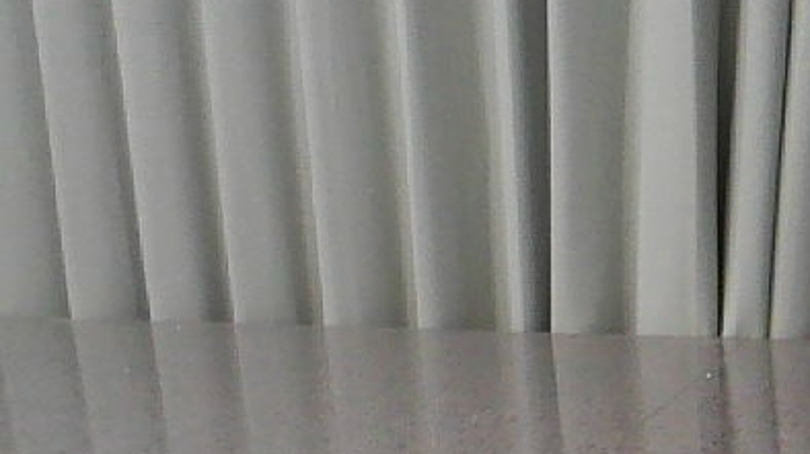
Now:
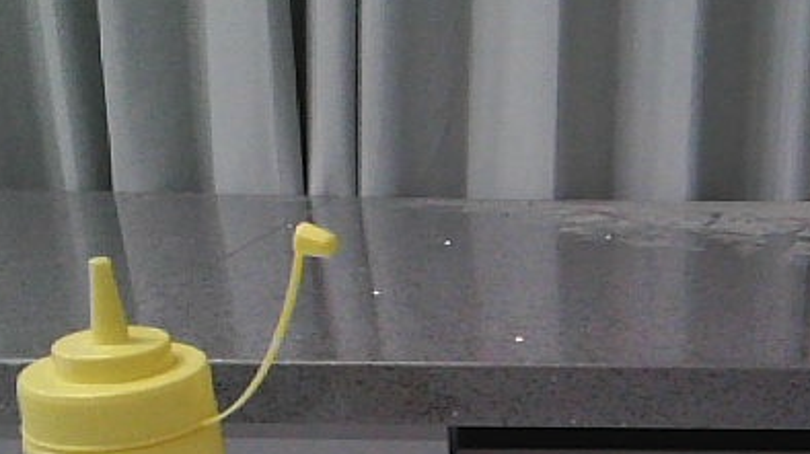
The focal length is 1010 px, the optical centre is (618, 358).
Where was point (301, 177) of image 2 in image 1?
[716, 315]
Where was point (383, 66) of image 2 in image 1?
[801, 211]
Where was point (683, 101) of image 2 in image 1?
out of view
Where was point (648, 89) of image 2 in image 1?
out of view
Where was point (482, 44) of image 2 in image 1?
out of view
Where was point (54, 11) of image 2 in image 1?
[514, 174]
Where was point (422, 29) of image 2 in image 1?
out of view
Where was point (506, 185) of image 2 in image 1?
out of view
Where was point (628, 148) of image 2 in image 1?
out of view
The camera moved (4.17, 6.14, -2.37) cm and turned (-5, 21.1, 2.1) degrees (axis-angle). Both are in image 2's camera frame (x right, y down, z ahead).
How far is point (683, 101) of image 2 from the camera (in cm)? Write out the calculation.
Same point in image 1: out of view, so can't triangulate
Estimated depth: about 116.1 cm
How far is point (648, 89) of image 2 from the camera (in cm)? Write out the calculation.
Same point in image 1: out of view, so can't triangulate
Estimated depth: about 118.6 cm
